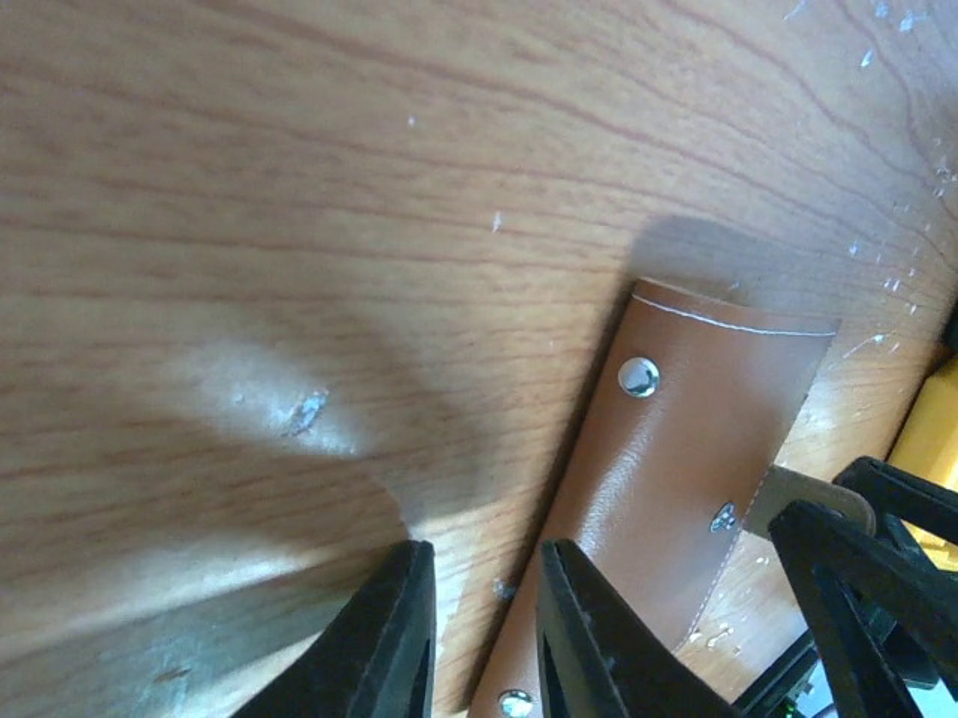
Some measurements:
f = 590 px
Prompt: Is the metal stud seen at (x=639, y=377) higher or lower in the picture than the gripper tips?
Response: Higher

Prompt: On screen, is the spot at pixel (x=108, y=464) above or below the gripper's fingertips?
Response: Above

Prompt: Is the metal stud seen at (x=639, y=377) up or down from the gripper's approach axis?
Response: up

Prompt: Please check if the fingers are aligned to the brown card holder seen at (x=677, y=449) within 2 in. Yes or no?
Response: Yes

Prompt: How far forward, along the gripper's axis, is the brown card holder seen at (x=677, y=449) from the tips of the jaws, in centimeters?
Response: 2.2

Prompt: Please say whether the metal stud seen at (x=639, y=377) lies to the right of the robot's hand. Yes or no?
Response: Yes

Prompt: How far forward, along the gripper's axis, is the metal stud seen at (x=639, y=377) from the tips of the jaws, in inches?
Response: 0.7

